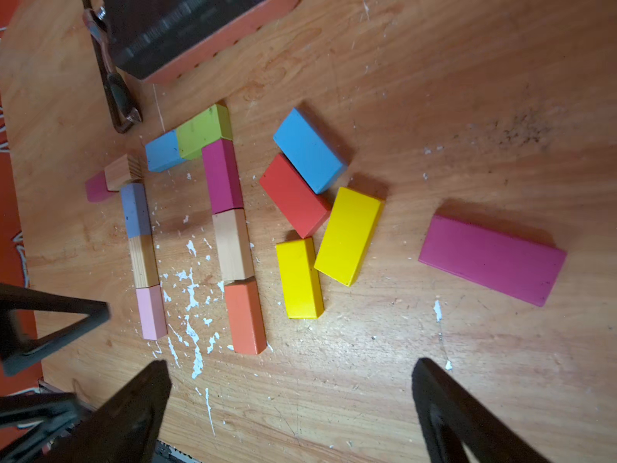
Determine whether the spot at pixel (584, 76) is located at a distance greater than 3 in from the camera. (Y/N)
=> Y
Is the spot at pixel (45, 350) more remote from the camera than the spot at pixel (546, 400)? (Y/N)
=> Y
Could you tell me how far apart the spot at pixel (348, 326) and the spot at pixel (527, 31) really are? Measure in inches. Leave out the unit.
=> 7.9
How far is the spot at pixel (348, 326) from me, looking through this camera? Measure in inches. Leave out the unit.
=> 8.1
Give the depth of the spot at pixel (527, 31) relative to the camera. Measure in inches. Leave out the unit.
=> 5.7
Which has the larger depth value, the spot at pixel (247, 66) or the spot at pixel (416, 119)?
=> spot at pixel (247, 66)
